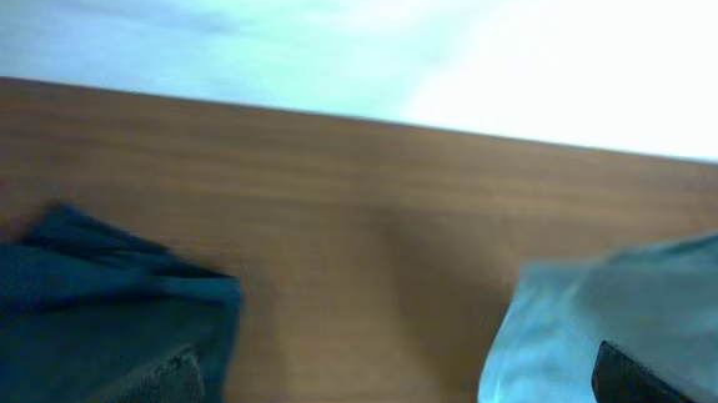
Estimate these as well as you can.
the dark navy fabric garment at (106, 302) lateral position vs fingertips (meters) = 0.271 to the left
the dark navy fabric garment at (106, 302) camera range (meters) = 0.369
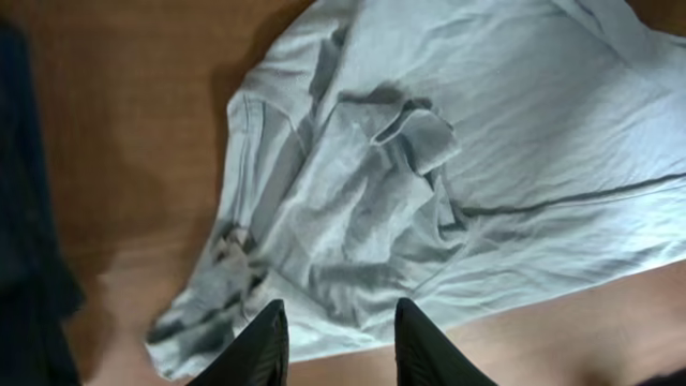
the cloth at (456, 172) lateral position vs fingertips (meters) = 0.092 to the right
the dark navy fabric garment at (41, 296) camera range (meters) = 0.158
